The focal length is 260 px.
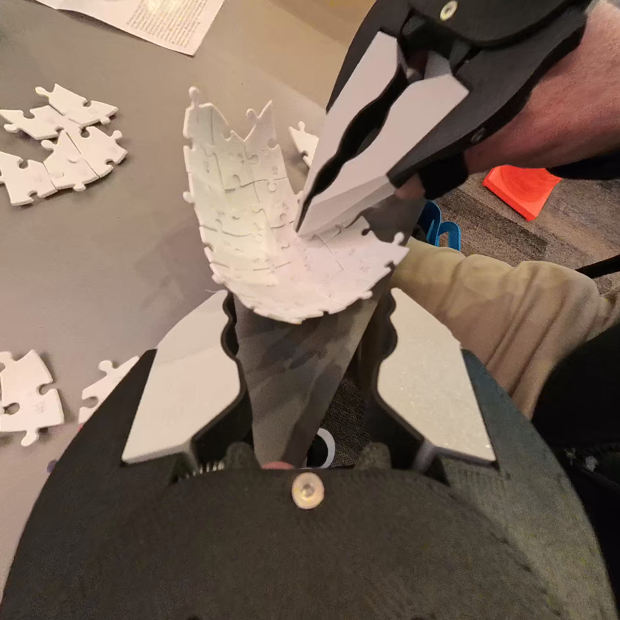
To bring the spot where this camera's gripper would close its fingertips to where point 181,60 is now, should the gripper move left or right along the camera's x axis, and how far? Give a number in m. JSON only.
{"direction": "left", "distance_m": 0.104}

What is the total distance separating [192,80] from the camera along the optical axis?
0.206 metres

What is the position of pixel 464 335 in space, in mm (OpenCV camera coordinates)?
(147, 25, 247)

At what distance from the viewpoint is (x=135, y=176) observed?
0.571ft

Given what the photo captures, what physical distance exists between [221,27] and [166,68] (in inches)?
2.85

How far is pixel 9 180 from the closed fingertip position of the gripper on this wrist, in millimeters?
193

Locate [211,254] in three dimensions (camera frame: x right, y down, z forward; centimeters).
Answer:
(-4.6, -2.6, 12.1)

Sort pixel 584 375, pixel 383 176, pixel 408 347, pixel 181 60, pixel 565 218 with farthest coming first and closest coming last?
pixel 565 218 → pixel 181 60 → pixel 584 375 → pixel 383 176 → pixel 408 347

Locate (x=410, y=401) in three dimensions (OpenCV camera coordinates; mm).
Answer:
(27, 25, 70)

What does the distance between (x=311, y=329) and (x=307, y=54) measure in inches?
10.13

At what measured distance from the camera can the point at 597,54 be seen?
11.3cm

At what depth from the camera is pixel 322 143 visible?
0.145 meters

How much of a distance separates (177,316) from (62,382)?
6.3cm

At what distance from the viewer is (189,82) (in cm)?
20.5

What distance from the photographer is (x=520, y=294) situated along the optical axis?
0.255 metres

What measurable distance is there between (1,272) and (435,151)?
0.755 feet

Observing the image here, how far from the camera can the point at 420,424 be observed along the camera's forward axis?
0.064 metres

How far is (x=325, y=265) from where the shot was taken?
15.9 centimetres

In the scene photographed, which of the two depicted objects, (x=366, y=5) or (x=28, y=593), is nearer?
(x=28, y=593)

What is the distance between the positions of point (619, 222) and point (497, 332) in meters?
1.928

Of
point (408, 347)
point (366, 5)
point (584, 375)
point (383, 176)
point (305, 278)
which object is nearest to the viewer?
point (408, 347)

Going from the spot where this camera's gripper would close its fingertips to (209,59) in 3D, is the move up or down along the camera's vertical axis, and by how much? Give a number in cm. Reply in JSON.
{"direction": "up", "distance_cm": 19.8}

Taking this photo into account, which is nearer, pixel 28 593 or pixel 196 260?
pixel 28 593

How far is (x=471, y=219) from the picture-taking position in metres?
1.193

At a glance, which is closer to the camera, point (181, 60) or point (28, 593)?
point (28, 593)

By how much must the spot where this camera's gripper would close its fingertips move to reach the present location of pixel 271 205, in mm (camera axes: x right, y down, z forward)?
(-24, -56, 21)

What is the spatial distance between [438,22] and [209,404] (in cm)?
16.9
